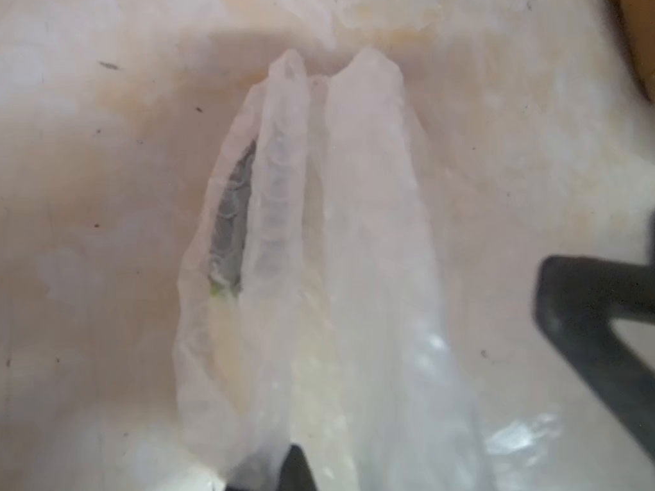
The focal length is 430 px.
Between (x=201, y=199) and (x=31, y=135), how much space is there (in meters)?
0.06

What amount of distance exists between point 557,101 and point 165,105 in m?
0.26

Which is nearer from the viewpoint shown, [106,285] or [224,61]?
[106,285]

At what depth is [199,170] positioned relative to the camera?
15.6 centimetres

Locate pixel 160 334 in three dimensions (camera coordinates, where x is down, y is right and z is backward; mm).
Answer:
(28, -56, -138)

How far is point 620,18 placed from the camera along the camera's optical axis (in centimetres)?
38.4

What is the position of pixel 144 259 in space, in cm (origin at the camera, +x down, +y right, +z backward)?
(0.4, -6.3, -13.9)

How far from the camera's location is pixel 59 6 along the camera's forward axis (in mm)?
136

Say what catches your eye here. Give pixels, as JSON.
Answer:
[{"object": "bubble wrap", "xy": [364, 246]}]

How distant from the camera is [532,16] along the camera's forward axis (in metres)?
0.31

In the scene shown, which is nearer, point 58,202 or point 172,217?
point 58,202

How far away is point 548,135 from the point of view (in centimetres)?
29.3

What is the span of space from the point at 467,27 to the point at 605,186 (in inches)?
5.61

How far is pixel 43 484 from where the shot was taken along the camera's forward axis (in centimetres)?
11.4

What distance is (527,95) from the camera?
0.29 metres

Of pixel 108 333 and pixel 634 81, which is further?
pixel 634 81

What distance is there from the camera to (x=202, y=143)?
158mm

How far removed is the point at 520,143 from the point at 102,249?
0.789 feet
